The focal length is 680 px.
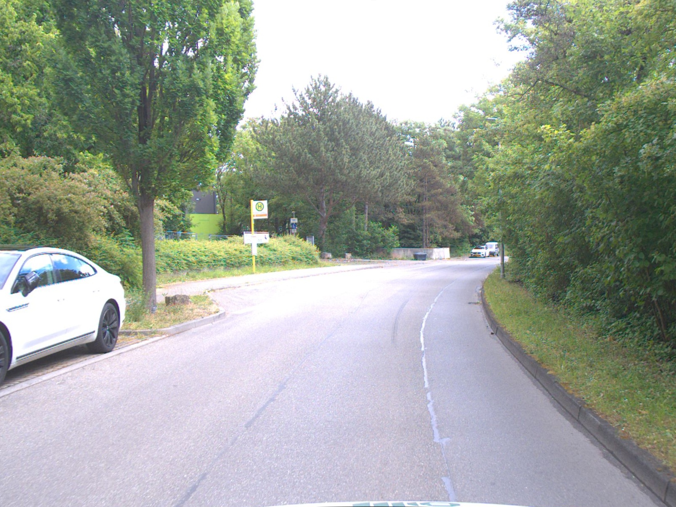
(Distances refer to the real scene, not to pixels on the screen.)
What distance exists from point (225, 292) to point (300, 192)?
41271mm

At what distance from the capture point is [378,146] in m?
59.6

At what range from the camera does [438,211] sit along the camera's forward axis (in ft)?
228

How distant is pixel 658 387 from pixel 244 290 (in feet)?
59.5

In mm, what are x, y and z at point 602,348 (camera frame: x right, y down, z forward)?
(3479, 1193, 8819)

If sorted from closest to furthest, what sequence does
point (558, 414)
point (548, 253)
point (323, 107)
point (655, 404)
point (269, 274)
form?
point (655, 404), point (558, 414), point (548, 253), point (269, 274), point (323, 107)

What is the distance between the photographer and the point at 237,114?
14020mm

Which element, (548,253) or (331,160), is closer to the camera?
(548,253)

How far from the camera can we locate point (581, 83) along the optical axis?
376 inches

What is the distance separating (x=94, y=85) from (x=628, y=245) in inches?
361

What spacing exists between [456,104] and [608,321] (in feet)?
66.3

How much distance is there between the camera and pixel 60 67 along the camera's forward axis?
39.2ft

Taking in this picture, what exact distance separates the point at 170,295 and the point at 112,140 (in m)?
6.99

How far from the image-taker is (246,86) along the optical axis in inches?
577

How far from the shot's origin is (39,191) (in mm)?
16381

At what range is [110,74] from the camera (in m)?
11.9

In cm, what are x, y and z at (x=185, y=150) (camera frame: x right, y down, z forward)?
(-309, -199, 1400)

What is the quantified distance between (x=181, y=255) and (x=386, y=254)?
3441 cm

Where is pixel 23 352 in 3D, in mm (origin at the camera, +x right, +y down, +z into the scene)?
(-3296, 996, 7336)

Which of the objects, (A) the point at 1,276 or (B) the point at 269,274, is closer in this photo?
(A) the point at 1,276

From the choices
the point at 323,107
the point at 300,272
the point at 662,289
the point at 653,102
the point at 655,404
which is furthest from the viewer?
the point at 323,107

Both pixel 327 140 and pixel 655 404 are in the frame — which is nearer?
pixel 655 404

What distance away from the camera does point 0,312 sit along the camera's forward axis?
6903 millimetres
